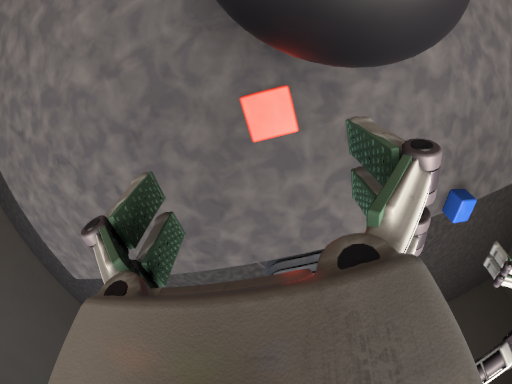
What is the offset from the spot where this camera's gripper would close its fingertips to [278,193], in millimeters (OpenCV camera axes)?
(38, 7, 248)

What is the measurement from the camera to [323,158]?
1.125ft

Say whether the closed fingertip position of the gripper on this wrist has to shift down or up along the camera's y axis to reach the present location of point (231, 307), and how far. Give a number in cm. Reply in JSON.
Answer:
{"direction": "down", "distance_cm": 2.4}

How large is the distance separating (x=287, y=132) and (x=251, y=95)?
0.07m

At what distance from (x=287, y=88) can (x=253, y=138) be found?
0.283 feet

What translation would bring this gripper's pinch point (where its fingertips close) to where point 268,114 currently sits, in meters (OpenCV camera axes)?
(0.018, -0.102, 0.172)

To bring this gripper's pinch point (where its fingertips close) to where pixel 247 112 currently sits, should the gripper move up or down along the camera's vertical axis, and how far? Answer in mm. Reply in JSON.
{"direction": "up", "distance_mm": 105}

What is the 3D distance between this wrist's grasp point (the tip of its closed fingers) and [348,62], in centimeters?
11.6

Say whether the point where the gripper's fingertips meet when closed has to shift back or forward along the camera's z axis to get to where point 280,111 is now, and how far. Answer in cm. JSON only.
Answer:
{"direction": "forward", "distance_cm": 17.0}

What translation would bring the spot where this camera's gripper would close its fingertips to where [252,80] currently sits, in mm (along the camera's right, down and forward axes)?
(-4, -147, 155)

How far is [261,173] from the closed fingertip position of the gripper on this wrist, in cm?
23.0

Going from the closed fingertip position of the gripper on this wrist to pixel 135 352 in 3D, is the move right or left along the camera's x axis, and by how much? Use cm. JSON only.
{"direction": "left", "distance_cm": 2.0}

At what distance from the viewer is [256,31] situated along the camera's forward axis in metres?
0.14

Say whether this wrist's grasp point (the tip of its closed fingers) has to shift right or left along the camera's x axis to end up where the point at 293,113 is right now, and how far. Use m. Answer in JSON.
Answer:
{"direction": "right", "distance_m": 0.053}

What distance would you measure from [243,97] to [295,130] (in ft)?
0.28

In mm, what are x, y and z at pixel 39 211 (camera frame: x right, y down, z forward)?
(-584, 53, 412)

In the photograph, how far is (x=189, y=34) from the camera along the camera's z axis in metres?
0.25

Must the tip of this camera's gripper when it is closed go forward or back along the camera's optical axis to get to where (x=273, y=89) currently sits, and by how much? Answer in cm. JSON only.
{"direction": "forward", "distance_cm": 15.4}

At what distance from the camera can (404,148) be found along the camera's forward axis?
66 millimetres

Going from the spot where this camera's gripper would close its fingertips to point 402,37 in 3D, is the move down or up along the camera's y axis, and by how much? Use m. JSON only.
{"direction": "up", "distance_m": 0.090}
